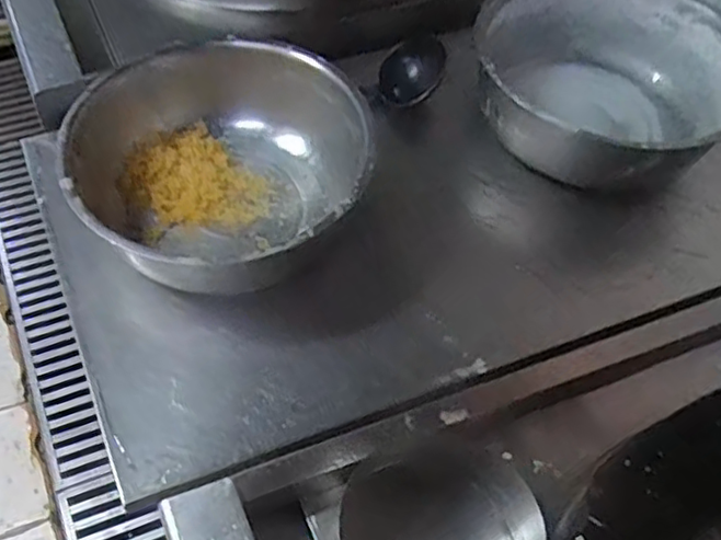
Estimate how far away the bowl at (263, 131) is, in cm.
91.9
